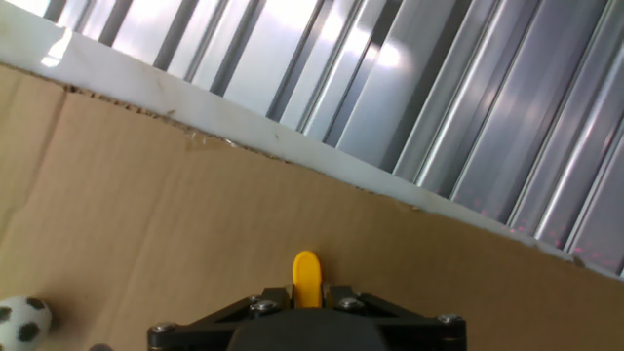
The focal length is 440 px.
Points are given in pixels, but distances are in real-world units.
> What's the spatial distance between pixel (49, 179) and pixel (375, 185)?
about 20.5 cm
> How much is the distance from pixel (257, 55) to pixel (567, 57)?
about 19.6 cm
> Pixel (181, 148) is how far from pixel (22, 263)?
about 12.3 cm
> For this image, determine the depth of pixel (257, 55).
about 28.5 cm
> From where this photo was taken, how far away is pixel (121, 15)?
about 28.7 cm
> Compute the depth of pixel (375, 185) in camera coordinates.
about 27.9 cm
